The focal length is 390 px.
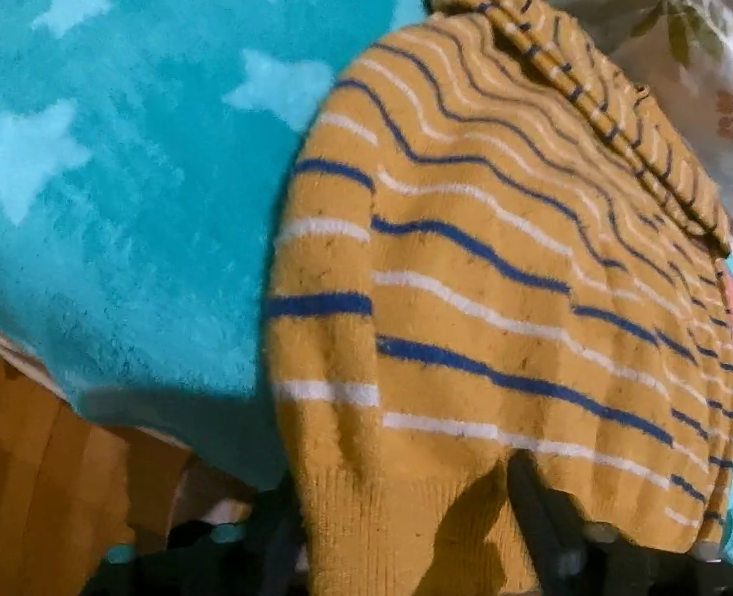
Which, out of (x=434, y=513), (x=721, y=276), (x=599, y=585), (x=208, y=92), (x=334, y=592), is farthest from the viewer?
(x=721, y=276)

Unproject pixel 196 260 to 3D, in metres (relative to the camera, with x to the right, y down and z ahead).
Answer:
(-0.059, -0.014, 0.124)

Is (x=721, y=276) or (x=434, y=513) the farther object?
(x=721, y=276)

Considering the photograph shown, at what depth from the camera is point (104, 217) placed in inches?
4.49

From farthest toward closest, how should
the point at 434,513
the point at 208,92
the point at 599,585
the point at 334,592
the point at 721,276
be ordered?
the point at 721,276, the point at 208,92, the point at 434,513, the point at 334,592, the point at 599,585

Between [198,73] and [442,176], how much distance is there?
0.120 m

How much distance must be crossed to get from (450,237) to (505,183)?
47 millimetres

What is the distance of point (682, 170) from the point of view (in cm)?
25.8

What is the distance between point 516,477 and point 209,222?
0.129 metres

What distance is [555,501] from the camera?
0.076 meters

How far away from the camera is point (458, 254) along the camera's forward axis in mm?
124

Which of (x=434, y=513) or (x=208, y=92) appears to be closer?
(x=434, y=513)

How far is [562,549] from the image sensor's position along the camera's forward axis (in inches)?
2.31

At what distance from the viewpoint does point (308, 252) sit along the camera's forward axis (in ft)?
0.344

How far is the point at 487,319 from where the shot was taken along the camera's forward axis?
0.125 meters

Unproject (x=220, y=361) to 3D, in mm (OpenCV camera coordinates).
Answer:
(-48, 19, 118)

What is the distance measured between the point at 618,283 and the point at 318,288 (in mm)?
162

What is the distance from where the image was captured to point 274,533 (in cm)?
7.0

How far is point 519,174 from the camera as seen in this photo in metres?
0.157

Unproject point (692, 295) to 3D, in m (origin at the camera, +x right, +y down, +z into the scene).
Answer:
(0.273, -0.013, 0.243)

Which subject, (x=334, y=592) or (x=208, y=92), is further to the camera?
(x=208, y=92)

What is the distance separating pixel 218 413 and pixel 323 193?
7.5 centimetres

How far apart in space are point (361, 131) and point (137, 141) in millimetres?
89
